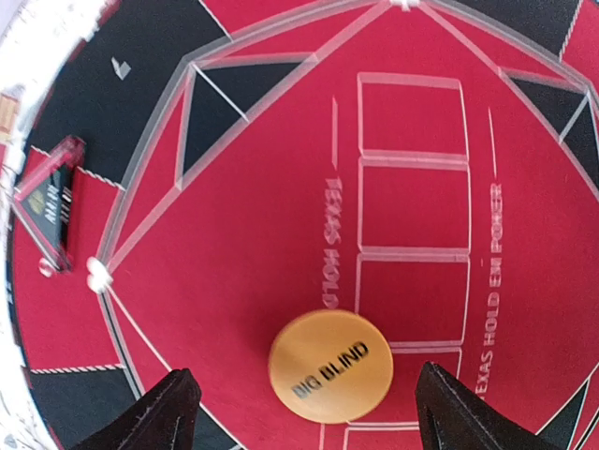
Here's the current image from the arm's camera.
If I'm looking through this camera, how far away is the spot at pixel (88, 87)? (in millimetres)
Approx. 143 mm.

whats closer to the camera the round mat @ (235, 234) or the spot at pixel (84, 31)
The round mat @ (235, 234).

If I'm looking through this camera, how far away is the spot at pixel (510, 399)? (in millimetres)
Approx. 107 mm.

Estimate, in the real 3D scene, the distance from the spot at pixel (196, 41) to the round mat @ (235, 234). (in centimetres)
Approx. 9.9 cm.

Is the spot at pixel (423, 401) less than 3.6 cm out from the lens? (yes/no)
No.

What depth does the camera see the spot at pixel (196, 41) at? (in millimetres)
Approx. 136 mm.

